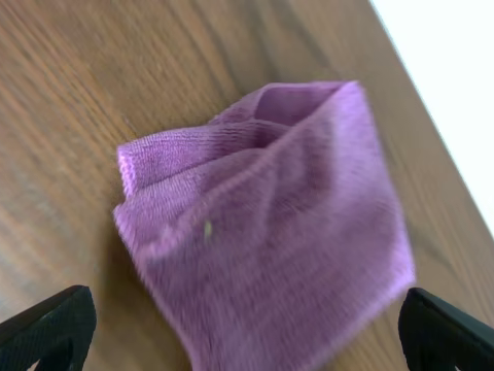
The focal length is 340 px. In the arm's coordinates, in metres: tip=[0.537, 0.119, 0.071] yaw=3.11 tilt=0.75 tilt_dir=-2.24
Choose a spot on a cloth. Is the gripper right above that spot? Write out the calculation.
Cloth: pixel (258, 214)
Where the gripper would land: (192, 283)
Gap right in the image: about 0.022 m
Gap up in the image: about 0.027 m
Image right, in the arm's axes = (cos(yaw), sin(yaw)) = (cos(3.11), sin(3.11)) = (-1.000, 0.032)
Image up, in the arm's axes = (-sin(yaw), cos(yaw)) = (-0.032, -1.000)
Move = gap right * image right + gap up * image up = 0.022 * (-1.000, 0.032) + 0.027 * (-0.032, -1.000) = (-0.023, -0.026) m
New position = tip + move = (0.537, 0.119) + (-0.023, -0.026) = (0.514, 0.093) m
Distance to move = sqrt((-0.023)^2 + (-0.026)^2) = 0.035 m
Lined up (within 0.02 m)? 0.035 >= 0.02, so no
